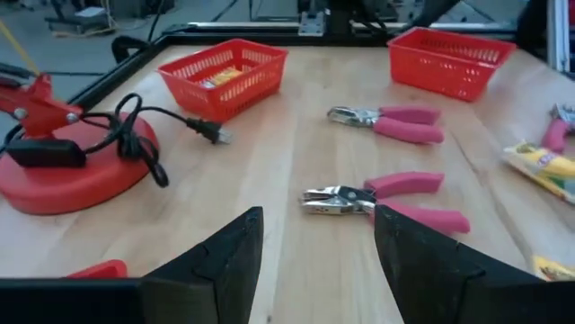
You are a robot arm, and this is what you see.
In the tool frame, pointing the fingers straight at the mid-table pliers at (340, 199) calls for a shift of 3.4 centimeters to the right and 6.2 centimeters down.
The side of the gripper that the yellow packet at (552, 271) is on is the right.
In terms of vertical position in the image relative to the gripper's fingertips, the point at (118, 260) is further down.
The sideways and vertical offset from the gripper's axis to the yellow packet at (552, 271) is 18.0 centimeters to the right and 8.8 centimeters down.
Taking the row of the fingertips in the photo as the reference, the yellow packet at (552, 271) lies below it.
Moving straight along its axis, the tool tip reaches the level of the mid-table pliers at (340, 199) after 13.9 centimeters.
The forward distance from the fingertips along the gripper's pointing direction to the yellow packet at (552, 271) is 7.5 centimeters.
